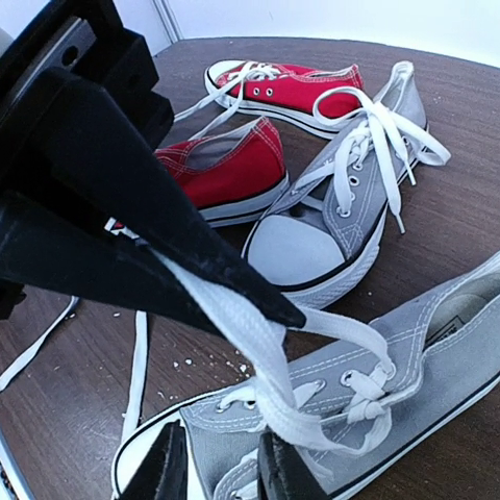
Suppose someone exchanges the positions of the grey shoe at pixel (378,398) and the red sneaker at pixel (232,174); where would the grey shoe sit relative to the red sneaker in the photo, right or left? left
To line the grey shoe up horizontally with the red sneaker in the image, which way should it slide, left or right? left
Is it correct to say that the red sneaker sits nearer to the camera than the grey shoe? no
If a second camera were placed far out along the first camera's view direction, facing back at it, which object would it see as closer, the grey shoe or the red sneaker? the red sneaker
